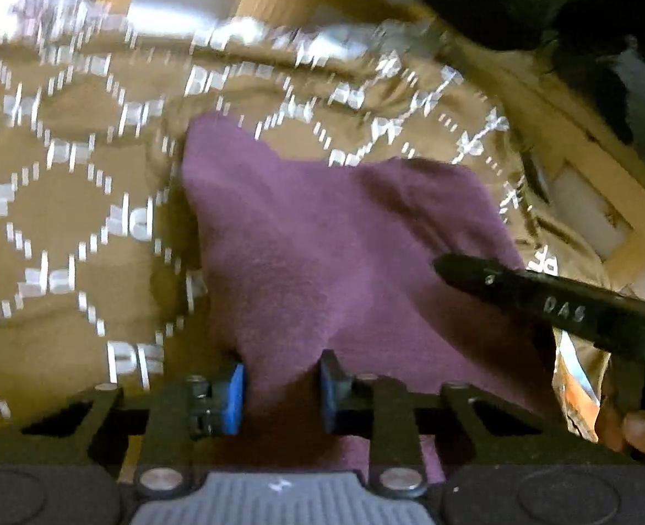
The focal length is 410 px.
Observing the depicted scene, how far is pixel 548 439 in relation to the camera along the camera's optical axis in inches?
2.63

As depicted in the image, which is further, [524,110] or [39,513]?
[524,110]

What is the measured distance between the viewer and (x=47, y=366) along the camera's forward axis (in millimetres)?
150

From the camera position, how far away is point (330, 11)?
0.522 metres

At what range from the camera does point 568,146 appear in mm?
518

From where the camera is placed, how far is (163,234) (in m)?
0.219

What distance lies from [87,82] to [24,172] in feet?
0.320

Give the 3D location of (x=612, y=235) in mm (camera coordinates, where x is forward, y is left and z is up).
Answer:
(487, -425, 38)

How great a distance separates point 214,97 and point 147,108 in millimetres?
59

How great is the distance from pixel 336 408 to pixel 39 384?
133 millimetres

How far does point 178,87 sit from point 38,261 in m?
0.185

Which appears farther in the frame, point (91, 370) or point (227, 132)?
point (227, 132)

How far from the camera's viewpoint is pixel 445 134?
0.409m

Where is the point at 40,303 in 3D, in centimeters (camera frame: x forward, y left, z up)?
(16.3, 13.5, -2.0)

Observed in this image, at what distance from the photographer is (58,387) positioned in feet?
0.481

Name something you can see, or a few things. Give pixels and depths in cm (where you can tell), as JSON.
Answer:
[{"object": "brown bedspread", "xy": [3, 220], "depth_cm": 17.6}, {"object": "small purple garment", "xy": [333, 242]}]

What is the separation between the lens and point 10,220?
17.8 cm

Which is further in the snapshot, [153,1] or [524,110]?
[524,110]
